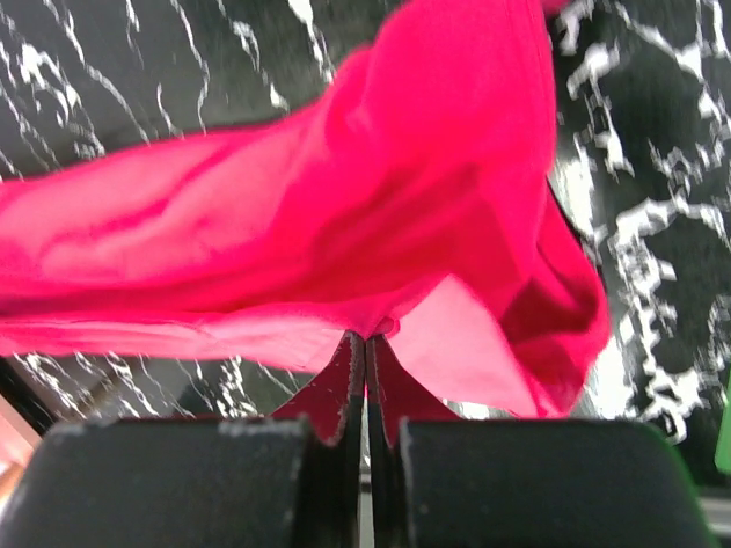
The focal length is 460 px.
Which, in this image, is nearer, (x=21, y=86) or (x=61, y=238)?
(x=21, y=86)

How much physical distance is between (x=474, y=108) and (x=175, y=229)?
210 millimetres

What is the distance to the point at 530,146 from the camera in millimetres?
203

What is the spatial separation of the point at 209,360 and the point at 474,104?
314mm

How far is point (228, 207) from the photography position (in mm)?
282

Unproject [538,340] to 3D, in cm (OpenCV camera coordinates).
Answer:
(9.5, 3.7, 24.8)

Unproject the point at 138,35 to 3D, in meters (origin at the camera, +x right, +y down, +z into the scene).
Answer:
(-0.125, -0.131, 0.250)

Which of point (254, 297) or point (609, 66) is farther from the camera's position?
point (254, 297)

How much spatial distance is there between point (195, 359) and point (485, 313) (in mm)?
284

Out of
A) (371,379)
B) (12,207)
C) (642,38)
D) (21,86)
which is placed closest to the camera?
(371,379)

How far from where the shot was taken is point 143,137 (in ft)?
0.944

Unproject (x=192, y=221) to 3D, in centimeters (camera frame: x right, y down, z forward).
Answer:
(-11.3, -3.4, 29.9)

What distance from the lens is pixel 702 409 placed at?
264 millimetres

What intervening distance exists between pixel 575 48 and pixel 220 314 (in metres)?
0.275

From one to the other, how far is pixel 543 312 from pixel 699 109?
11.5 centimetres

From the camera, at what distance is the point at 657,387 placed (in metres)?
0.266

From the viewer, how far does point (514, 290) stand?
0.242 m

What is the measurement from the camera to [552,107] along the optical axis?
0.195m

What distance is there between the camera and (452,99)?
201 mm

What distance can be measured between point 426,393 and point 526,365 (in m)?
0.177

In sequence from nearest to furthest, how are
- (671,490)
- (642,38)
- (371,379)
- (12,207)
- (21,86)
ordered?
1. (671,490)
2. (371,379)
3. (642,38)
4. (21,86)
5. (12,207)

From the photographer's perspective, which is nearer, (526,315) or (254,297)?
(526,315)

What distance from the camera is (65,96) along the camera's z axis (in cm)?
29.0
